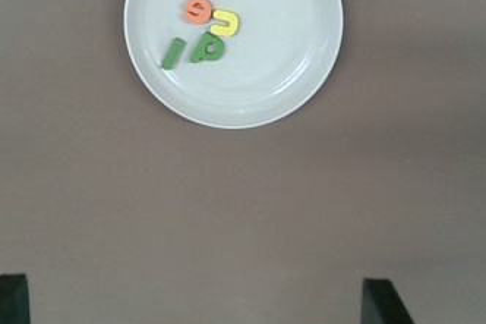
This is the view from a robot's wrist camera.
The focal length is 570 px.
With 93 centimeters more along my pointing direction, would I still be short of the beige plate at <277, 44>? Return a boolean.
False
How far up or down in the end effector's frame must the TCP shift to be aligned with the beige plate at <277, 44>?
It's 5.3 centimeters up in the gripper's frame.
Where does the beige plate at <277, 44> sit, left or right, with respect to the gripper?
Right, as far as I can tell.
